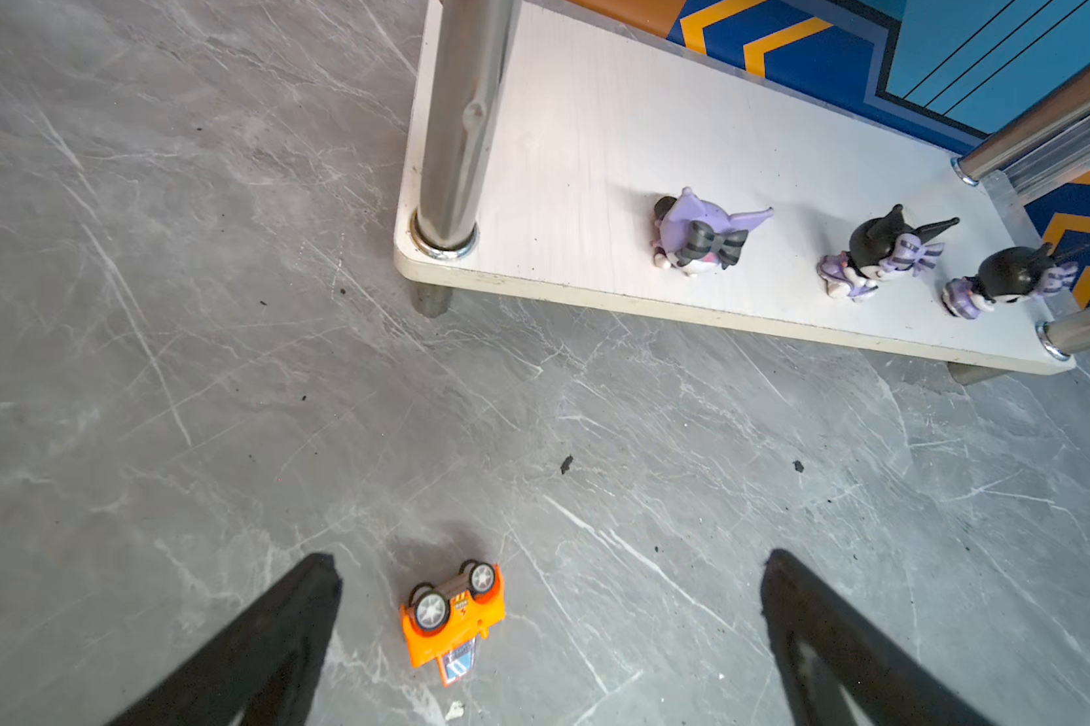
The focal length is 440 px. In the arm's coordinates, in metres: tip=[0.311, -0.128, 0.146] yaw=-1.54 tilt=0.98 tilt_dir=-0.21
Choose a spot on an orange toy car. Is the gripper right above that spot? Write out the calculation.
Orange toy car: pixel (454, 613)
Going straight down, the gripper lands at: (454, 572)
Offset right in the image ≈ 0.000 m
Offset up in the image ≈ -0.014 m
Image right, in the arm's axes = (cos(yaw), sin(yaw)) = (cos(-1.54), sin(-1.54)) = (0.031, -1.000)
Image up, in the arm's axes = (-sin(yaw), cos(yaw)) = (1.000, 0.031)
Move = offset right · image right + offset up · image up = 0.000 · (0.031, -1.000) + (-0.014) · (1.000, 0.031) = (-0.014, 0.000) m
New position = tip + move = (0.311, -0.128) + (-0.014, 0.000) = (0.297, -0.128) m
Distance to move = √((-0.014)² + 0.000²) = 0.014 m
Lined up (within 0.02 m)? 0.014 < 0.02, so yes
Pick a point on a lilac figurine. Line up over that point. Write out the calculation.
Lilac figurine: pixel (702, 237)
Going straight down, the gripper lands at: (454, 572)
Offset right in the image ≈ 0.086 m
Offset up in the image ≈ 0.126 m
Image right, in the arm's axes = (cos(yaw), sin(yaw)) = (cos(-1.54), sin(-1.54)) = (0.031, -1.000)
Image up, in the arm's axes = (-sin(yaw), cos(yaw)) = (1.000, 0.031)
Move = offset right · image right + offset up · image up = 0.086 · (0.031, -1.000) + 0.126 · (1.000, 0.031) = (0.129, -0.082) m
New position = tip + move = (0.311, -0.128) + (0.129, -0.082) = (0.440, -0.210) m
Distance to move = √(0.129² + (-0.082)²) = 0.153 m
Lined up already (within 0.02 m)? 0.153 ≥ 0.02, so no
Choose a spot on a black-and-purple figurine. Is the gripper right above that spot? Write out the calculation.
Black-and-purple figurine: pixel (1020, 272)
Going straight down, the gripper lands at: (454, 572)
Offset right in the image ≈ 0.312 m
Offset up in the image ≈ 0.148 m
Image right, in the arm's axes = (cos(yaw), sin(yaw)) = (cos(-1.54), sin(-1.54)) = (0.031, -1.000)
Image up, in the arm's axes = (-sin(yaw), cos(yaw)) = (1.000, 0.031)
Move = offset right · image right + offset up · image up = 0.312 · (0.031, -1.000) + 0.148 · (1.000, 0.031) = (0.158, -0.307) m
New position = tip + move = (0.311, -0.128) + (0.158, -0.307) = (0.469, -0.435) m
Distance to move = √(0.158² + (-0.307)²) = 0.345 m
Lined up (within 0.02 m)? 0.345 ≥ 0.02, so no
